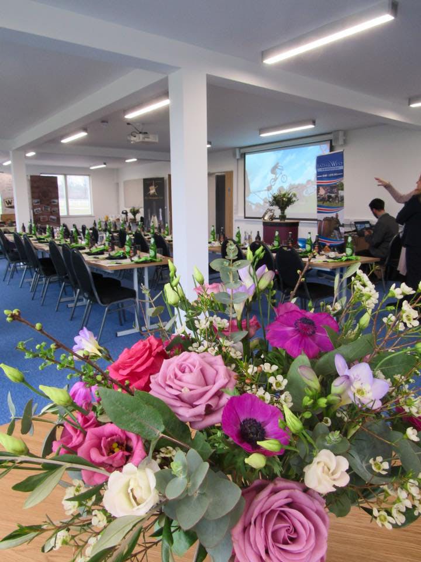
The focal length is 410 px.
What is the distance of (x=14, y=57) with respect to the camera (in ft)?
13.9

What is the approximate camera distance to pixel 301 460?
47 cm

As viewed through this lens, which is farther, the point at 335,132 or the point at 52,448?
the point at 335,132

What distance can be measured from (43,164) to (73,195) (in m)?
1.66

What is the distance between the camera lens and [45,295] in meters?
5.99

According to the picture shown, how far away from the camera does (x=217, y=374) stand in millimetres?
485

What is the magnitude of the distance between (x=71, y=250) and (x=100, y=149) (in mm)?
7683

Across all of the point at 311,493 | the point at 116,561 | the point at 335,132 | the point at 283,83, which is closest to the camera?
the point at 116,561

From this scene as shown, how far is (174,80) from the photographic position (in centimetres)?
386

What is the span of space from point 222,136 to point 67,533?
9.66 m

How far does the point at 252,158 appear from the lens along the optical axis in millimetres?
11117

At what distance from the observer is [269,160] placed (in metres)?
10.6

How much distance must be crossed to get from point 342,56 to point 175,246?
8.81 ft

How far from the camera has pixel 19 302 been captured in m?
5.94

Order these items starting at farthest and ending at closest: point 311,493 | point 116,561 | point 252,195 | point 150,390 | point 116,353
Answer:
1. point 252,195
2. point 116,353
3. point 150,390
4. point 311,493
5. point 116,561

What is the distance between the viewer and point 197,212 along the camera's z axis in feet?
13.1

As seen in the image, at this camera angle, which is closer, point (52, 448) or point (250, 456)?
point (250, 456)

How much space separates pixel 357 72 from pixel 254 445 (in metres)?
5.40

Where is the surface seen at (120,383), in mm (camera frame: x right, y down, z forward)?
(-116, 133, 524)

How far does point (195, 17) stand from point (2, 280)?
19.9 ft

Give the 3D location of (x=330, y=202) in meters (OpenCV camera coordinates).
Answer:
(1.81, -1.19, 6.11)

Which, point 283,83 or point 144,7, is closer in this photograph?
point 144,7

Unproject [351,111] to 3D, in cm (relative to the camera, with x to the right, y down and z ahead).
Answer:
(200, -241, 576)
